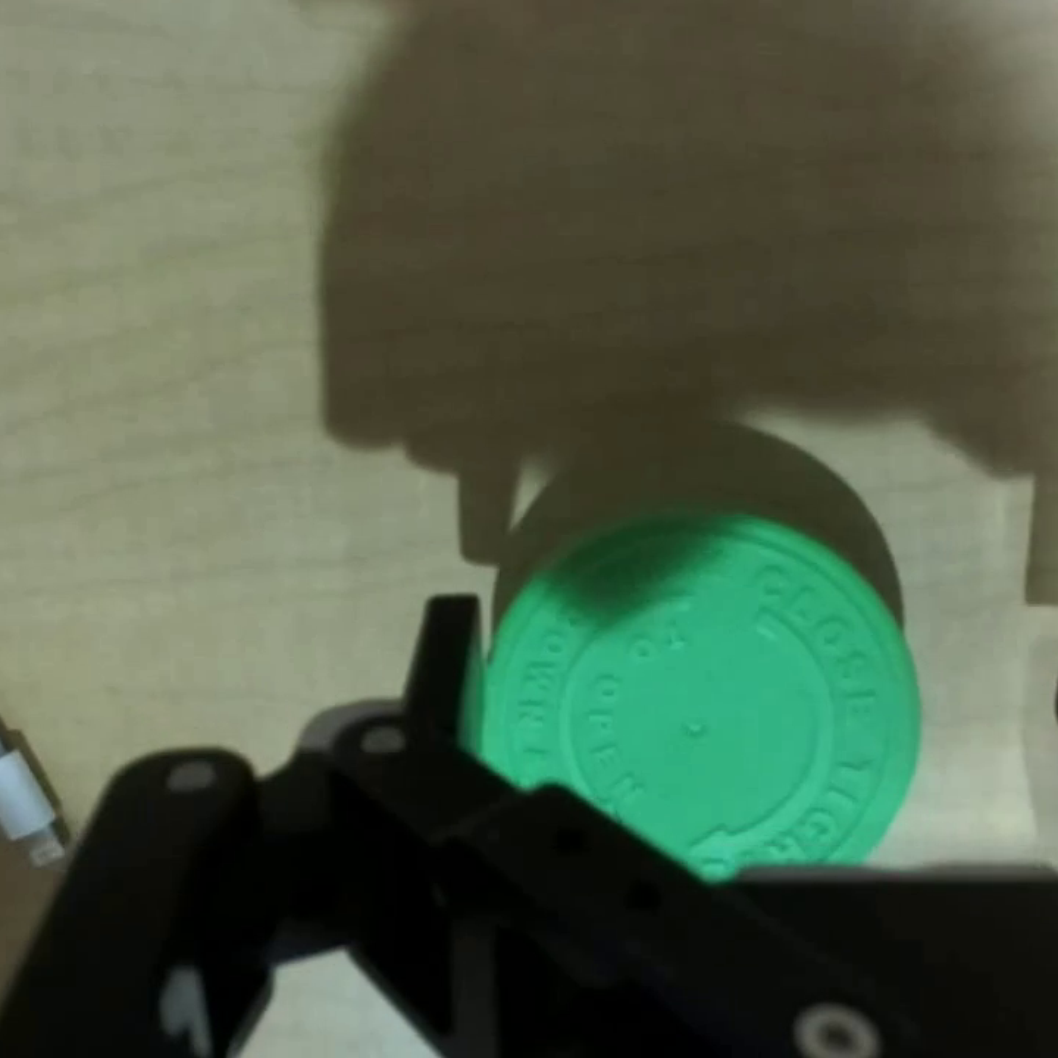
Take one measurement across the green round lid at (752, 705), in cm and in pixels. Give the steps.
Physical size ≈ 6.8 cm
Endpoints: (521, 591), (908, 782)
Size in pixels = √((908 − 521)² + (782 − 591)²) = 432 px
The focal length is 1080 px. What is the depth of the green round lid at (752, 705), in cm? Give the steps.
Depth = focal length × physical size / size in pixels = 1080 × 6.8 / 432 = 17.0 cm
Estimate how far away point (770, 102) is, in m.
0.171
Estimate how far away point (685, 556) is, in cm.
16.6
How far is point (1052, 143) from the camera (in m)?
0.170
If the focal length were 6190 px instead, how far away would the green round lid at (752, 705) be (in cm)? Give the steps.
Depth = focal length × physical size / size in pixels = 6190 × 6.8 / 432 = 97.4 cm
